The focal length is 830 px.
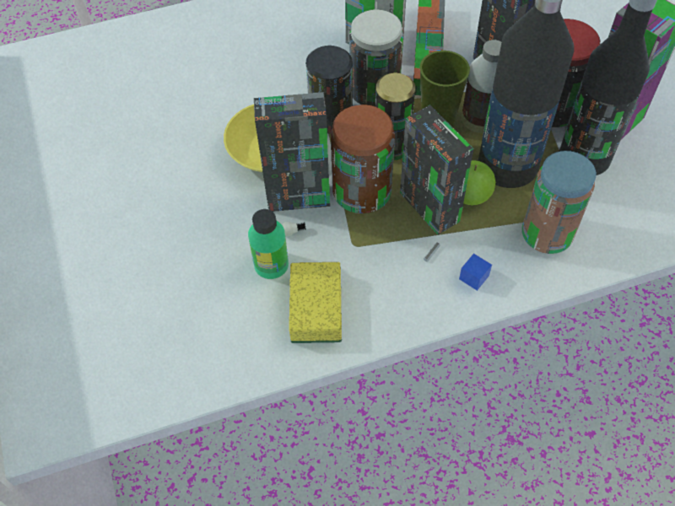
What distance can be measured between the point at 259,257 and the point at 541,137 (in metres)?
0.407

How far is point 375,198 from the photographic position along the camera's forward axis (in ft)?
3.718

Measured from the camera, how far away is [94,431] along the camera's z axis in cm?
99.8

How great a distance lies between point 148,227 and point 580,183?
22.94 inches

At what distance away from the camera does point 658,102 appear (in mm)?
1266

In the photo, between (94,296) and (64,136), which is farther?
(64,136)

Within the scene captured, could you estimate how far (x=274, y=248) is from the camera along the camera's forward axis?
1.049 meters

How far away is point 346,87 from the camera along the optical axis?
3.842ft

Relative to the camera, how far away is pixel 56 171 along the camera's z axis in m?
1.214

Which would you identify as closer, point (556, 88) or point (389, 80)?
point (556, 88)

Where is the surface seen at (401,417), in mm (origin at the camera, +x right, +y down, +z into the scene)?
(131, 338, 1698)

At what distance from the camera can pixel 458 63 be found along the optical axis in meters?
1.183

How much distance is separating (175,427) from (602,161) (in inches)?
27.01

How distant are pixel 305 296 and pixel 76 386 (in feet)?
1.005

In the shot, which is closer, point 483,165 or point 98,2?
point 483,165

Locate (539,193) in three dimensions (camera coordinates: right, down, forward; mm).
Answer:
(254, -75, 1038)

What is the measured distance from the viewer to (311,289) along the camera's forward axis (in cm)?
105.8
